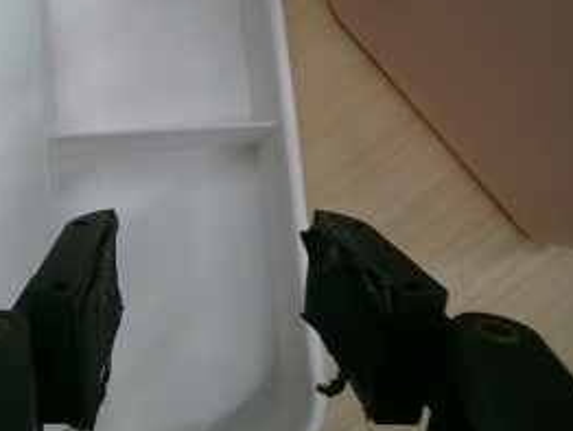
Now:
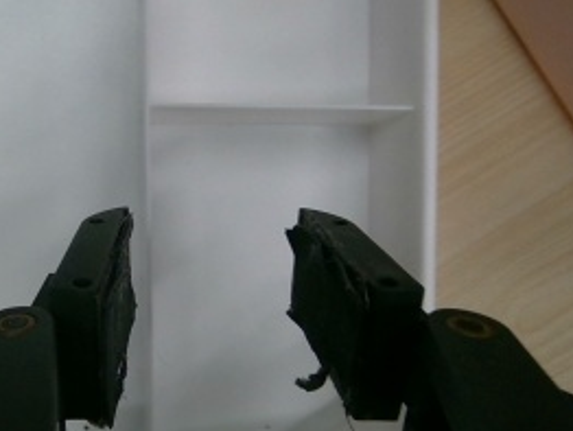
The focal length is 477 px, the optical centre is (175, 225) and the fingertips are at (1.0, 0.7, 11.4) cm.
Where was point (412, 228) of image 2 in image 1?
[289, 234]
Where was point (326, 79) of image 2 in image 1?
[211, 106]
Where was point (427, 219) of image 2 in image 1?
[299, 219]
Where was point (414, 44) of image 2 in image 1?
[273, 70]
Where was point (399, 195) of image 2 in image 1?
[279, 202]
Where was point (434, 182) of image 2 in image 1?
[302, 189]
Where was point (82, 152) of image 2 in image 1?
[0, 186]
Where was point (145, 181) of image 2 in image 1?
[56, 206]
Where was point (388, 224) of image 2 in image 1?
[276, 229]
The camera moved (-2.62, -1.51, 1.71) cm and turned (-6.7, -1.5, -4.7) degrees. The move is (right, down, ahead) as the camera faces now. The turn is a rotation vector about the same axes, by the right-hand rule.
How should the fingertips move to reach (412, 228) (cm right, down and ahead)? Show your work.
In image 1: (289, 234)
Lens distortion: small
Without the rotation = (289, 234) rotated by (6.7, 1.5, 4.7) degrees = (304, 188)
Shift in x = 304 - 412 = -108 px
Pixels from centre = 304 - 175 = 129 px
Depth = (focal length × move right - pixels from centre × move ahead) / shift = (477 × (-2.62) - 129 × 1.71) / (-108) = (-1249.74 - 220.59) / (-108) = -1470.33 / (-108) = 13.6 cm
Right of the camera = (x - centre x) × depth / focal length = (412 - 175) × 13.6 / 477 = 6.8 cm
Down from the camera = (y - centre y) × depth / focal length = (228 - 225) × 13.6 / 477 = 0.1 cm
From the fingertips = (right, down, depth) - fingertips = (6.8, 0.1, 13.6) - (1.0, 0.7, 11.4) = (5.8, -0.6, 2.2) cm
Between the fingers? no
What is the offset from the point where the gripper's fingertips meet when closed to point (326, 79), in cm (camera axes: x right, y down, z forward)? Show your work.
In image 1: (211, 106)
Lens distortion: small
Without the rotation = (211, 106) rotated by (6.7, 1.5, 4.7) degrees = (238, 48)
Shift in x = 238 - 326 = -88 px
Pixels from centre = 238 - 175 = 63 px
Depth = (focal length × move right - pixels from centre × move ahead) / shift = (477 × (-2.62) - 63 × 1.71) / (-88) = (-1249.74 - 107.73) / (-88) = -1357.47 / (-88) = 15.4 cm
Right of the camera = (x - centre x) × depth / focal length = (326 - 175) × 15.4 / 477 = 4.9 cm
Down from the camera = (y - centre y) × depth / focal length = (79 - 225) × 15.4 / 477 = -4.7 cm
From the fingertips = (right, down, depth) - fingertips = (4.9, -4.7, 15.4) - (1.0, 0.7, 11.4) = (3.9, -5.4, 4.0) cm
Between the fingers? no
